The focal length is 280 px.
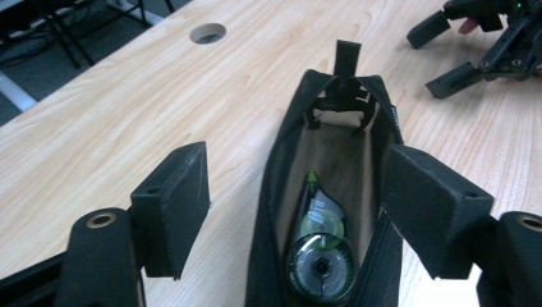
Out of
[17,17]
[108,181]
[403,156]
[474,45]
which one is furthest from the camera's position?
[17,17]

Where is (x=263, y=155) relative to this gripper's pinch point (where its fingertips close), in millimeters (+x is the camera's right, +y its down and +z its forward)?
(-16, -6, 143)

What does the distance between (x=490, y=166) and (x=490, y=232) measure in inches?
8.20

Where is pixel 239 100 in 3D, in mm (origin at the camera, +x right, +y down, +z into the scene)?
(-34, -57, 299)

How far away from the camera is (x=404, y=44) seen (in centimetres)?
33.0

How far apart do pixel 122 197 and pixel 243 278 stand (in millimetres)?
130

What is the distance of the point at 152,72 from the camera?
34.0cm

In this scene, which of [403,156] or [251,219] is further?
[251,219]

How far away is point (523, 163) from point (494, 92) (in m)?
0.084

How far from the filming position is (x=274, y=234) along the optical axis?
0.134 metres

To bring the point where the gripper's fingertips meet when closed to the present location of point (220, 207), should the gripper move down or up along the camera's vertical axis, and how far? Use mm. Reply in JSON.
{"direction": "down", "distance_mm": 37}

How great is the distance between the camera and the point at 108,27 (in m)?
1.539

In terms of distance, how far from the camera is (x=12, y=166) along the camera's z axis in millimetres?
273

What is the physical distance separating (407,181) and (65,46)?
5.633 feet

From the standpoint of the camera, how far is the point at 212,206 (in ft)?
0.757

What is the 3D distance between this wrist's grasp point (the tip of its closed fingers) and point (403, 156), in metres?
0.041

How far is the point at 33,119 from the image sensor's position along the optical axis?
0.310 m

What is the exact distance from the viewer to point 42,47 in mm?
1511

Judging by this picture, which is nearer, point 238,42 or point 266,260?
point 266,260

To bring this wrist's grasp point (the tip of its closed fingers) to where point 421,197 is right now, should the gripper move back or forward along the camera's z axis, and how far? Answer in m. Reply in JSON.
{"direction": "back", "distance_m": 0.033}

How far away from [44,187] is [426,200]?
1.023 feet

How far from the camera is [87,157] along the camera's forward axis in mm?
272

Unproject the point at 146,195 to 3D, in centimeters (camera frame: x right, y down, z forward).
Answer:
(-3.1, 1.0, 6.9)

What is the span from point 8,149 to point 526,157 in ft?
1.614

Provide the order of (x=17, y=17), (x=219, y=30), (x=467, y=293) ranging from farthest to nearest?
(x=17, y=17) > (x=219, y=30) > (x=467, y=293)

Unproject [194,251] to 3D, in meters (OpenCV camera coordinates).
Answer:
(-0.058, 0.074, 0.211)

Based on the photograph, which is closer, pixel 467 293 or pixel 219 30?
pixel 467 293
